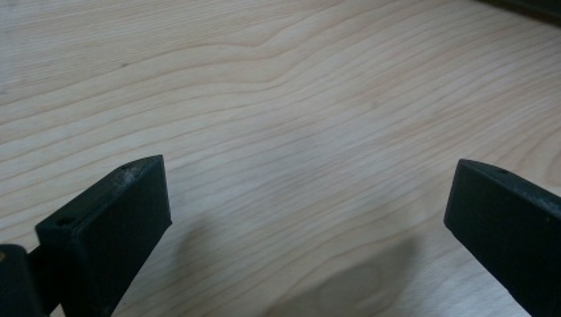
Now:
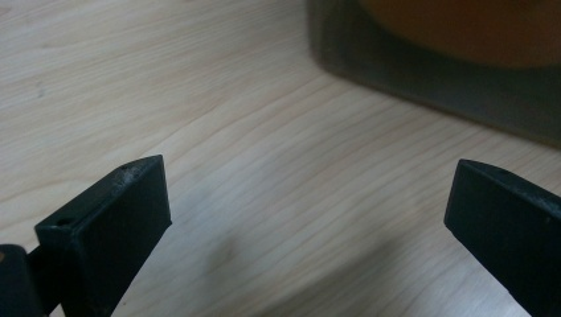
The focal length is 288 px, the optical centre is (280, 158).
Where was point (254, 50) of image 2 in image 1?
out of view
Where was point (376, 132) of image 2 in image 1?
[485, 30]
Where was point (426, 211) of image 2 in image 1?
[538, 86]
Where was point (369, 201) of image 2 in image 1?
[488, 76]
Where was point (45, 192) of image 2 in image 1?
[196, 50]
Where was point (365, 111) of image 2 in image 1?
[474, 14]
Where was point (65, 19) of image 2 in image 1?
out of view
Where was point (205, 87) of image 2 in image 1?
out of view
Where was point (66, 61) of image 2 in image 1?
out of view
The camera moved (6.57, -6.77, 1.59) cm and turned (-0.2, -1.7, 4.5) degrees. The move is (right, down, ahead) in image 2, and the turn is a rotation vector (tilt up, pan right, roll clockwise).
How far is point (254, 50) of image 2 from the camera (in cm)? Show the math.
Same point in image 1: out of view, so can't triangulate
Depth ≈ 16.5 cm
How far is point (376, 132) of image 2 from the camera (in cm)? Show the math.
Same point in image 1: (485, 30)
Lens distortion: small
With the camera's turn undone = (485, 30) rotated by (0.2, 1.7, -4.5) degrees = (487, 10)
Disparity in y = 10 - 132 = -122 px
Pixels from centre = 10 - 158 = -148 px
Depth = (focal length × move down - pixels from centre × move ahead) / disparity = (288 × (-6.77) - (-148) × 1.59) / (-122) = (-1949.76 - (-235.32)) / (-122) = -1714.44 / (-122) = 14.1 cm
